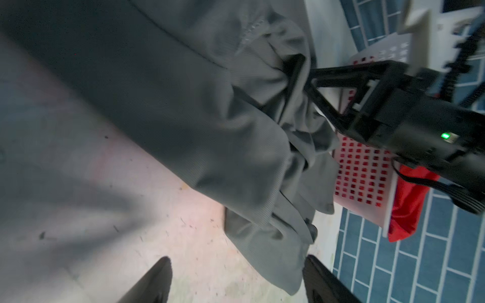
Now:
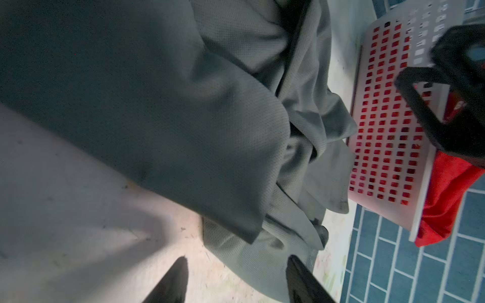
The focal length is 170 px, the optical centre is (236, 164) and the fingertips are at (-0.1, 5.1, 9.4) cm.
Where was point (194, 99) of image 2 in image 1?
[228, 130]
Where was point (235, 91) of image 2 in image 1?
[254, 125]
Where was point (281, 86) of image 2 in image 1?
[282, 115]
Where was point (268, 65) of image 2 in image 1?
[272, 100]
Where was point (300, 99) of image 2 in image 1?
[294, 123]
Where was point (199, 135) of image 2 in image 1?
[229, 153]
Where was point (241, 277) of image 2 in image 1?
[249, 262]
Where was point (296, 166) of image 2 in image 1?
[292, 174]
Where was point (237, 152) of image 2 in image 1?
[254, 165]
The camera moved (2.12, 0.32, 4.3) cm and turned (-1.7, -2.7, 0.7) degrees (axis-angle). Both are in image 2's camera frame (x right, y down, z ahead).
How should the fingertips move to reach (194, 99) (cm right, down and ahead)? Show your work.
Match in image 1: (228, 130)
Lens distortion: small
With the camera's turn undone = (228, 130) rotated by (1.7, 2.7, -0.7) degrees = (236, 125)
Shift in x = 236 − 194 = 42 px
Pixels from centre = 236 − 236 = 0 px
Depth = (focal length × move right − pixels from centre × move ahead) ÷ shift = (170 × 2.12 − 0 × 4.3) ÷ 42 = (360.4 − 0) ÷ 42 = 360.4 ÷ 42 = 8.6 cm
Right of the camera ≈ -2.1 cm
Down from the camera ≈ -3.0 cm
From the fingertips = (right, down, depth) − fingertips = (-2.1, -3.0, 8.6) − (-0.1, 5.1, 9.4) = (-2.0, -8.1, -0.8) cm
Is that point where the fingertips would close? no
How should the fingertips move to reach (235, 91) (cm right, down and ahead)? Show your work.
Match in image 1: (254, 125)
Lens distortion: small
With the camera's turn undone = (254, 125) rotated by (1.7, 2.7, -0.7) degrees = (262, 119)
Shift in y = 119 − 91 = 28 px
Pixels from centre = 119 − 164 = -45 px
Depth = (focal length × move down − pixels from centre × move ahead) ÷ shift = (170 × 0.32 − (-45) × 4.3) ÷ 28 = (54.4 − (-193.5)) ÷ 28 = 247.9 ÷ 28 = 8.9 cm
Right of the camera ≈ -0.1 cm
Down from the camera ≈ -3.5 cm
From the fingertips = (right, down, depth) − fingertips = (-0.1, -3.5, 8.9) − (-0.1, 5.1, 9.4) = (0.0, -8.6, -0.5) cm
Is that point where the fingertips would close? no
